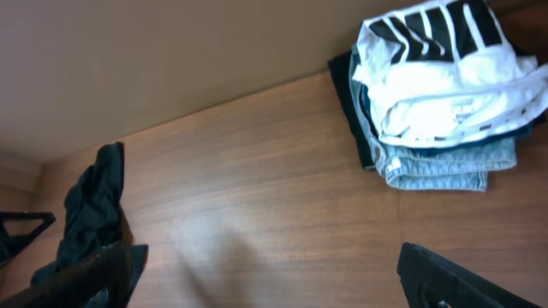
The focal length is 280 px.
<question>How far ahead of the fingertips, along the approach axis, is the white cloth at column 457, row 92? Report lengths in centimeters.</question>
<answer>28.0 cm.</answer>
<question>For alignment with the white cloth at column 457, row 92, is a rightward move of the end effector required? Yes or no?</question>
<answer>Yes.</answer>
